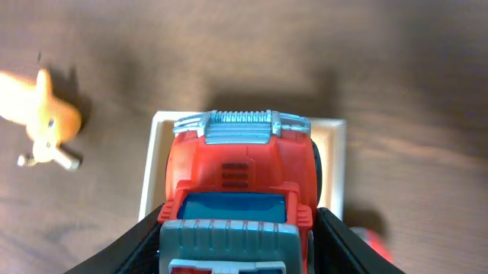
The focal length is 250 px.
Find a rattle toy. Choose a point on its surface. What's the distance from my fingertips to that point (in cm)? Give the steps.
Where the fingertips would meet: at (241, 226), depth ~ 9.5 cm
Rattle toy: at (31, 106), depth ~ 36.0 cm
Ahead = object depth - fingertip depth = 36.0 - 9.5 = 26.5 cm
Right of the fingertips ~ -30.9 cm
Down from the fingertips ~ -7.8 cm
Total distance = sqrt(ahead**2 + right**2 + down**2) = sqrt(26.5**2 + (-30.9)**2 + (-7.8)**2) = 41.4 cm
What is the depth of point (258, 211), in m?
0.079
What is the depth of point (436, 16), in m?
0.301
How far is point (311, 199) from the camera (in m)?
0.088
